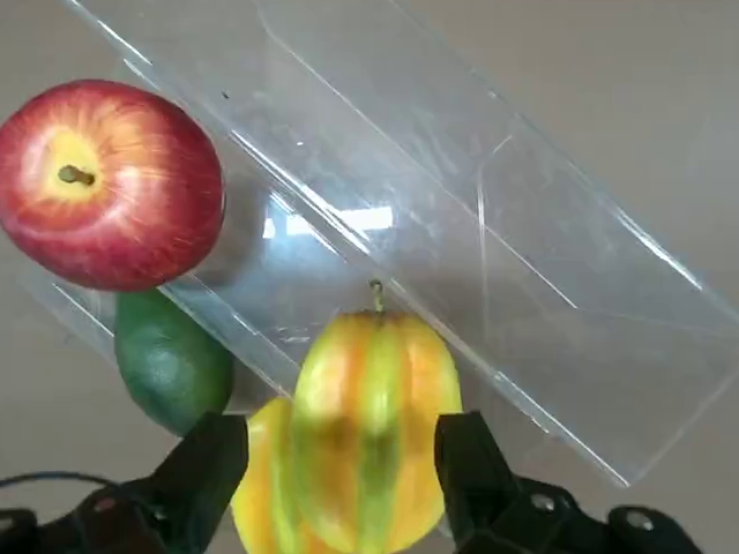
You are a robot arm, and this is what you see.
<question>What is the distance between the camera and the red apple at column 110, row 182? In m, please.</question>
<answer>I'd say 0.149m.</answer>
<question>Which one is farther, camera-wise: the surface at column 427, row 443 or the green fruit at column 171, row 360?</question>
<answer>The green fruit at column 171, row 360 is the more distant one.</answer>
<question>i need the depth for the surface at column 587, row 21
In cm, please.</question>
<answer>Roughly 29.8cm.</answer>
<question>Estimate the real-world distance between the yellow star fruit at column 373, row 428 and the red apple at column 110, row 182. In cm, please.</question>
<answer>Roughly 12.6cm.</answer>
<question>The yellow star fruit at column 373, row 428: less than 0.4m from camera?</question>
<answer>yes</answer>
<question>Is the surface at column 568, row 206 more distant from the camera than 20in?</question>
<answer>no</answer>
